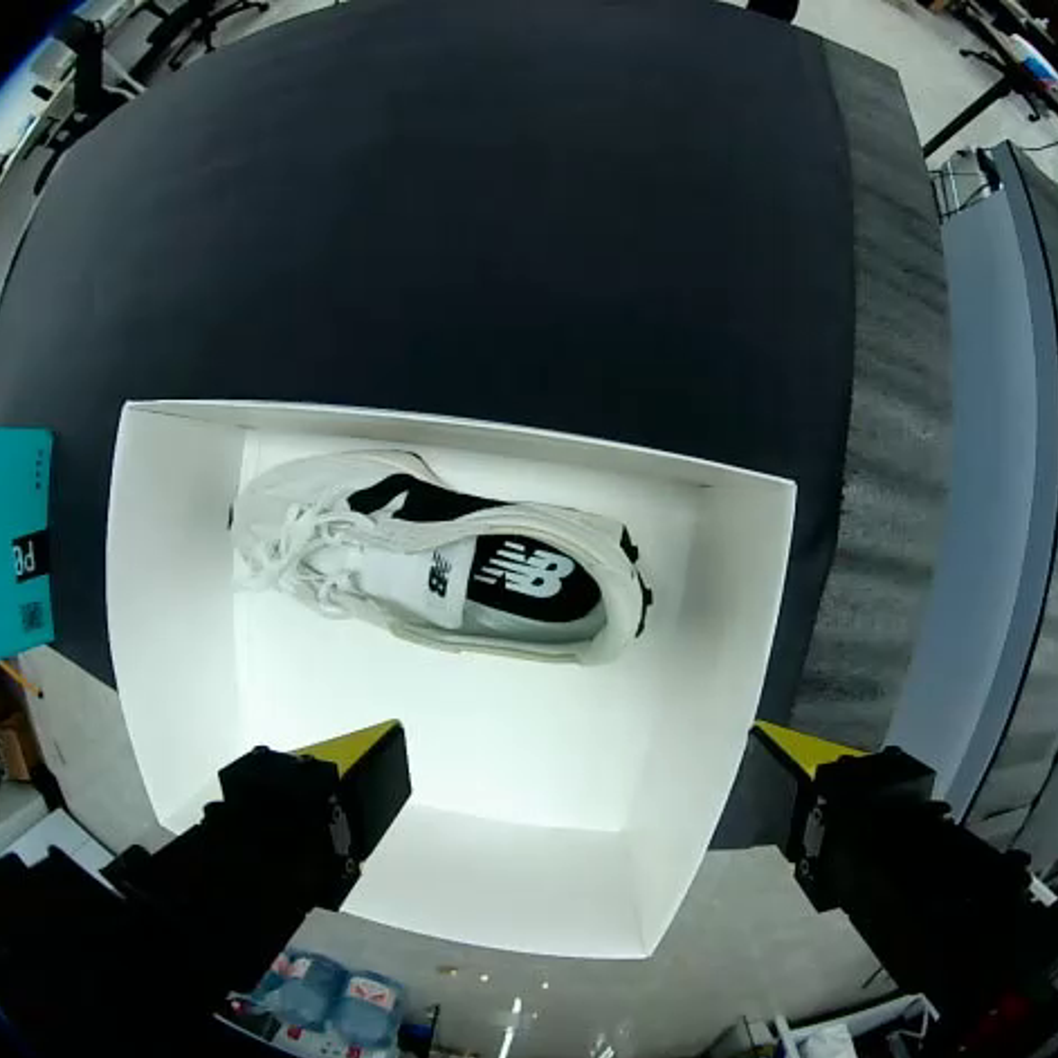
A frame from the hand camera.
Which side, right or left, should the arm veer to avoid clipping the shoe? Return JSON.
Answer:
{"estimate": "right"}
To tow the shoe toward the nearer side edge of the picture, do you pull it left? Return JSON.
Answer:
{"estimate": "yes"}
